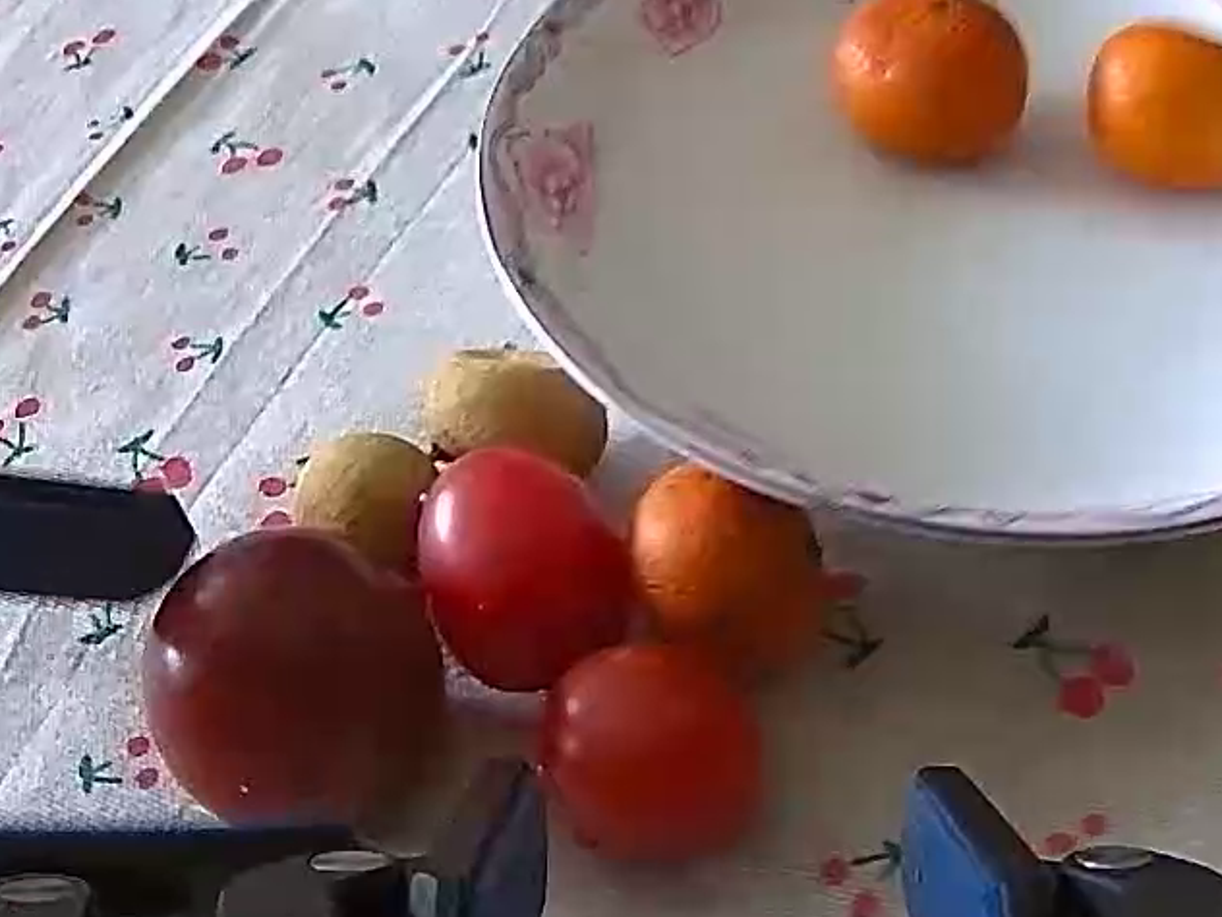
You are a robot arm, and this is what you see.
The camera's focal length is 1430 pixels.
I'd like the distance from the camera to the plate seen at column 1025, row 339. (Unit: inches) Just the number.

9.1

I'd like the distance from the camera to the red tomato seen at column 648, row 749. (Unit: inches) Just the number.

6.9

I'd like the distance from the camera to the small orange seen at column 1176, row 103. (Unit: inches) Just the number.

9.3

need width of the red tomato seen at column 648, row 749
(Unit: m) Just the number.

0.028

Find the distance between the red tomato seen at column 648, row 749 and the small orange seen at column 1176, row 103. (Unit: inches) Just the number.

5.7

